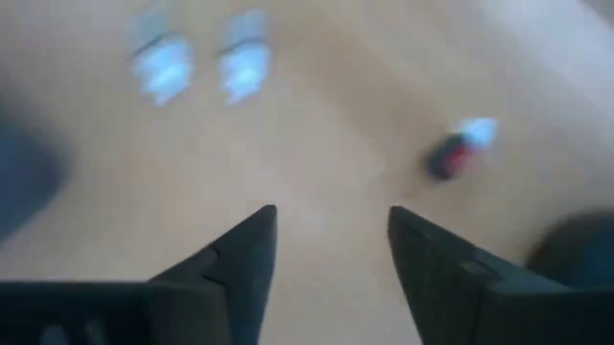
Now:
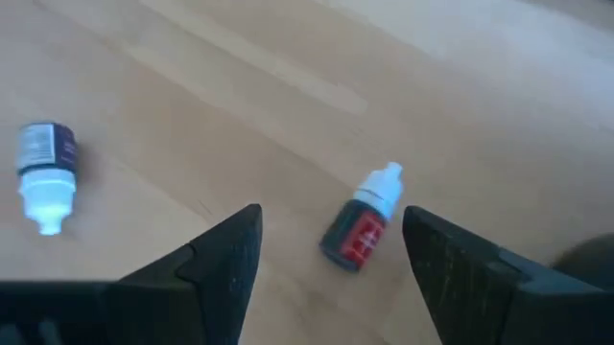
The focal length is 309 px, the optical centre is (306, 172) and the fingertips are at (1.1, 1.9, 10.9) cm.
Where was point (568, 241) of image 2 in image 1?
[581, 203]
